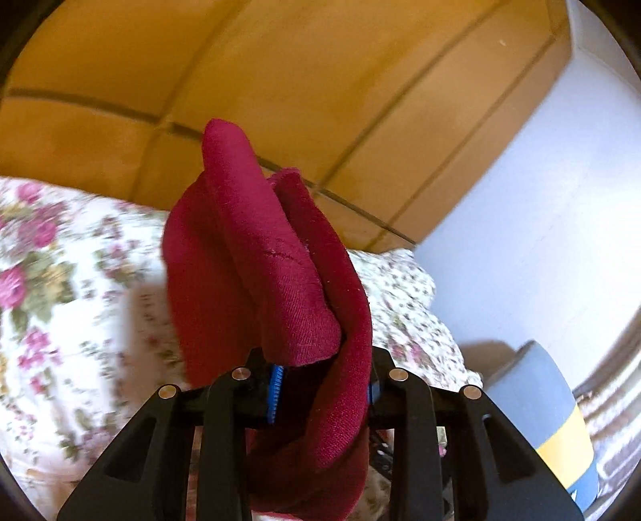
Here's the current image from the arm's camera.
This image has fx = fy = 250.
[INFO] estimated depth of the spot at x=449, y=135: 66 cm
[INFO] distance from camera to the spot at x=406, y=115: 53 cm
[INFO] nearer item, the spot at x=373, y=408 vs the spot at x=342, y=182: The spot at x=373, y=408
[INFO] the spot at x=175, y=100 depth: 28 cm
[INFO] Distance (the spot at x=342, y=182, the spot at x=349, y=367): 61 cm
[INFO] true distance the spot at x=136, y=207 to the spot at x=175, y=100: 20 cm
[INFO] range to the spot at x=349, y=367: 8 cm
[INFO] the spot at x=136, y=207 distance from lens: 34 cm
